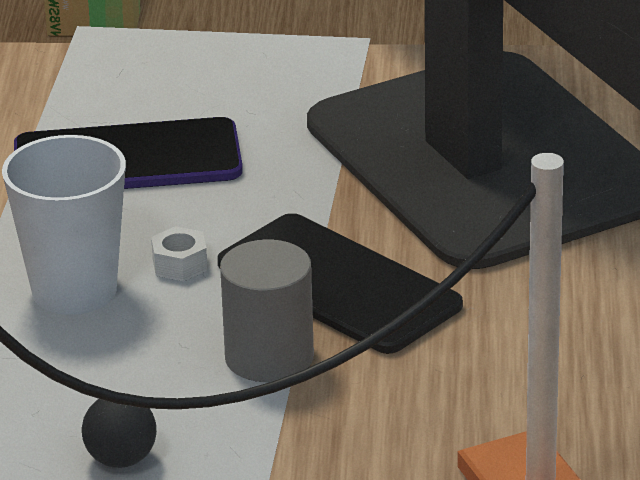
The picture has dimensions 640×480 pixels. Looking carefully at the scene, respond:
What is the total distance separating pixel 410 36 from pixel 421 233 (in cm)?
147.8

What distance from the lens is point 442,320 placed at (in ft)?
5.734

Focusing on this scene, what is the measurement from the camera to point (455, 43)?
1.828m

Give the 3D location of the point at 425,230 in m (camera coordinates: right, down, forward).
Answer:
(0.065, -0.006, 1.818)

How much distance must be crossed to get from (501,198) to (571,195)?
44 mm

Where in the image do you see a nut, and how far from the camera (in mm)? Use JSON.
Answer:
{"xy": [179, 253], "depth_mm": 1790}

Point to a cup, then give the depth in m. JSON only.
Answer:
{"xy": [68, 219], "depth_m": 1.720}

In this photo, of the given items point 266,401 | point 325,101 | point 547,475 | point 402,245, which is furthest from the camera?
point 325,101

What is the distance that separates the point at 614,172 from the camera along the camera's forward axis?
6.132ft

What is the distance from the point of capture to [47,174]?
69.93 inches

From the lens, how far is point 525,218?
5.993 ft

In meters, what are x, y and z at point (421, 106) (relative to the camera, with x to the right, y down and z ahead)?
(0.067, -0.089, 1.944)

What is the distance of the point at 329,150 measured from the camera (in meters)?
1.914

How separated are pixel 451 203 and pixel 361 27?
4.832 ft

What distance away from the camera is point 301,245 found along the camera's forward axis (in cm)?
181.0

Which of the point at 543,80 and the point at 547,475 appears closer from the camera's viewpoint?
the point at 547,475

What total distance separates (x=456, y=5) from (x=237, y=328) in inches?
10.45

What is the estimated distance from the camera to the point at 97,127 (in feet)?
6.348

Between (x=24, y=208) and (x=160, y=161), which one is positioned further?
(x=160, y=161)
